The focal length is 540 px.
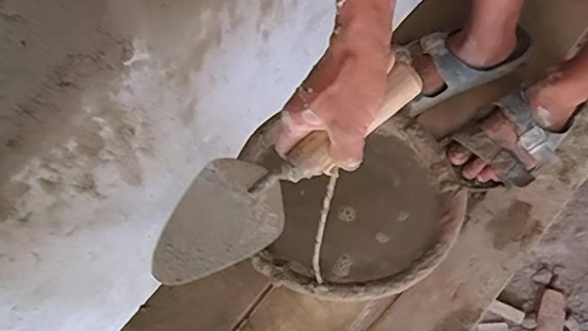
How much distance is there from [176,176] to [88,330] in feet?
1.820

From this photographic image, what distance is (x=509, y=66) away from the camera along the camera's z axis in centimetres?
80.6

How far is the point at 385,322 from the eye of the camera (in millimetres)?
730

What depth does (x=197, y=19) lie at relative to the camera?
0.955 metres

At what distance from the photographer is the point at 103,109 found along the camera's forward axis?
90.2 cm

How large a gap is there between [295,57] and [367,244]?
0.856 metres

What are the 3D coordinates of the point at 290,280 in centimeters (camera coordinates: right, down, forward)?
(-0.4, 12.6, 59.1)

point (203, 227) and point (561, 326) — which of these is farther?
point (561, 326)

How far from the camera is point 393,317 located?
2.399 ft

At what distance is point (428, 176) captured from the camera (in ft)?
2.083

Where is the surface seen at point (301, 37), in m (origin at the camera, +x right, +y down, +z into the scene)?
(0.018, -0.320, 1.351)

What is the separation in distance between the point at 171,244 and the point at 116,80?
0.483m

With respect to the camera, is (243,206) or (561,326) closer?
(243,206)

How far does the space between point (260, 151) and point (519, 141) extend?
359mm

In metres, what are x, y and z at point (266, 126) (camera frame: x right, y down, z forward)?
(-0.034, -0.048, 0.660)

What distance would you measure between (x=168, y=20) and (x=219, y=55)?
221mm

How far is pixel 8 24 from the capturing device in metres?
0.646

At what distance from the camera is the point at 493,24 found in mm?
722

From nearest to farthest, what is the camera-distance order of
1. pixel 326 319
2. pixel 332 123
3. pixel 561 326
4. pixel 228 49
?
pixel 332 123, pixel 326 319, pixel 228 49, pixel 561 326

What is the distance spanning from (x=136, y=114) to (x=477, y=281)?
652 millimetres

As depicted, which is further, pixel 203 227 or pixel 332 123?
pixel 203 227

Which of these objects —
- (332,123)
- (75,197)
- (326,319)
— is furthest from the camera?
(75,197)

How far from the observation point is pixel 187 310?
2.433 ft
